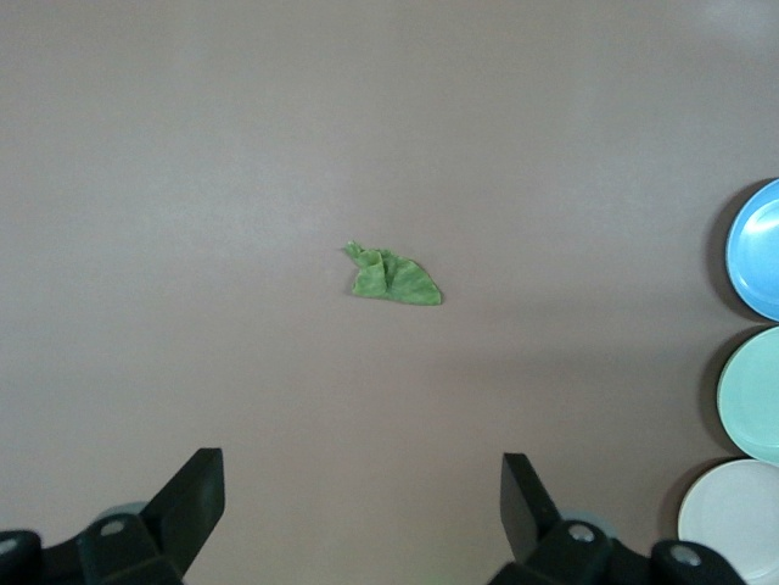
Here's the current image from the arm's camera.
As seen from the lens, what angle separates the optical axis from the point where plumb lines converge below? 5°
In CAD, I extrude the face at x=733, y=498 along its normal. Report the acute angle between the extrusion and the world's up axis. 3°
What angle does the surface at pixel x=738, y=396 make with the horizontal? 10°
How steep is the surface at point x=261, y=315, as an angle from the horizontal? 0°
